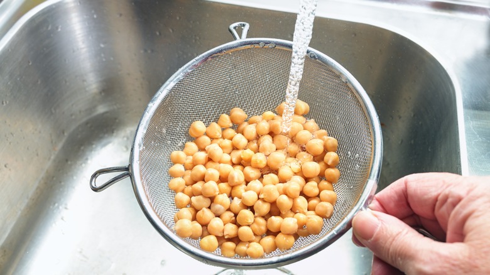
Input: Which is closer: the surface at (29, 148), the pile of chickpeas?
Output: Weighing the surface at (29, 148) against the pile of chickpeas for camera distance, the nearer is the pile of chickpeas.
Input: Which is closer: the surface at (3, 213), the strainer wire handle seen at (110, 181)?
Output: Weighing the surface at (3, 213) against the strainer wire handle seen at (110, 181) for camera distance, the nearer is the strainer wire handle seen at (110, 181).
Input: Which is closer: the strainer metal rim, the surface at (323, 147)?
Output: Weighing the strainer metal rim against the surface at (323, 147) for camera distance, the nearer is the strainer metal rim.
Input: If you stretched a string from the surface at (29, 148) straight to the strainer wire handle seen at (110, 181), how long would it be? I need it in centimeters.
Output: Straight-line distance, the surface at (29, 148) to the strainer wire handle seen at (110, 181): 14.2 centimetres.
Input: depth from camera for the surface at (283, 190)
I need it in centimeters.
Output: The camera sees the surface at (283, 190) at a depth of 47.4 centimetres.
